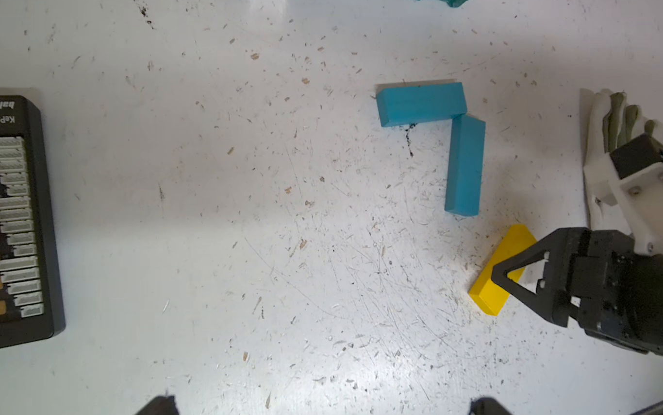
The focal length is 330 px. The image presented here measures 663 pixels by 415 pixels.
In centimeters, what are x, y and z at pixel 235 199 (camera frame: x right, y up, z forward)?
(-7.7, 0.5, 25.9)

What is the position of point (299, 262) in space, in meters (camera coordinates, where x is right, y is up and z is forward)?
(-0.027, -0.044, 0.271)

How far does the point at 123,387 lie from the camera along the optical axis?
21.7 centimetres

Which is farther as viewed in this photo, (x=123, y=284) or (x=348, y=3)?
(x=348, y=3)

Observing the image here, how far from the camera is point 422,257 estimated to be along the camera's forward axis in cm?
31.3

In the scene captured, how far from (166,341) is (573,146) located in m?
0.471

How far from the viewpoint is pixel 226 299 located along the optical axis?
0.813 ft

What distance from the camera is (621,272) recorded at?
0.736ft

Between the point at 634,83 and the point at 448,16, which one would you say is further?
the point at 634,83

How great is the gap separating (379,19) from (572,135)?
27.0cm

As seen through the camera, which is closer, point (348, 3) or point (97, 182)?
point (97, 182)

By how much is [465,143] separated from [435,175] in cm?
4.1

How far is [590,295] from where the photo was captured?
225mm

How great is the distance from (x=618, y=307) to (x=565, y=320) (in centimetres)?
3.3

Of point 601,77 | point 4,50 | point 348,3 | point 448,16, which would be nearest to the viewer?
point 4,50

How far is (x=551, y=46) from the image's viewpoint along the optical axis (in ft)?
1.331

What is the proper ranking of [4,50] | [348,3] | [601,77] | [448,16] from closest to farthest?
1. [4,50]
2. [348,3]
3. [448,16]
4. [601,77]

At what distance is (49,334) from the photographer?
193 millimetres

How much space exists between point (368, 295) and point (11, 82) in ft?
0.979

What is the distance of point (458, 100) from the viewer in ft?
1.079

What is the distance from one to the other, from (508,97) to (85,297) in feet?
1.418

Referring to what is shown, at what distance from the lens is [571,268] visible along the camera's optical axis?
0.784 ft

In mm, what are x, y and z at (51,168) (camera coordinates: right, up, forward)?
(-191, 24, 219)
